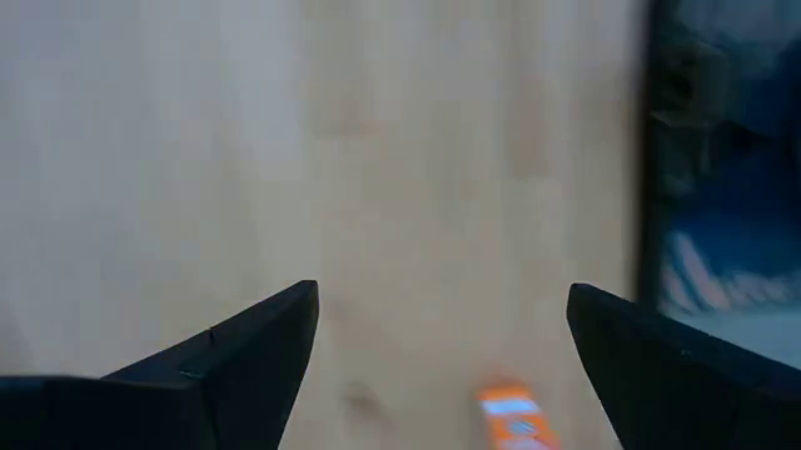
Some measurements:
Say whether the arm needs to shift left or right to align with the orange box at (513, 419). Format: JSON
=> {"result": "right"}
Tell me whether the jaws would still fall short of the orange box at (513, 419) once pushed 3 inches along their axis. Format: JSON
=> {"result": true}
